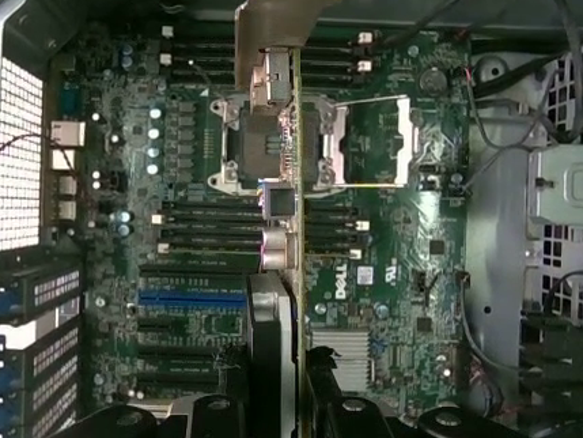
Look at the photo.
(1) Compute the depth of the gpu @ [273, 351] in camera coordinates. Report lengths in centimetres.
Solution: 14.2 centimetres
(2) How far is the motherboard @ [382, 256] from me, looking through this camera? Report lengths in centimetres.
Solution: 41.3 centimetres
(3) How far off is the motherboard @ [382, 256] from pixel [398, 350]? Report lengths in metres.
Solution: 0.072 metres
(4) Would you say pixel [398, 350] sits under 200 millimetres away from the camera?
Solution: No
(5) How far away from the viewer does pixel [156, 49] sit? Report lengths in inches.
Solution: 15.4 inches
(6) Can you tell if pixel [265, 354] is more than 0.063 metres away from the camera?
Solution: Yes
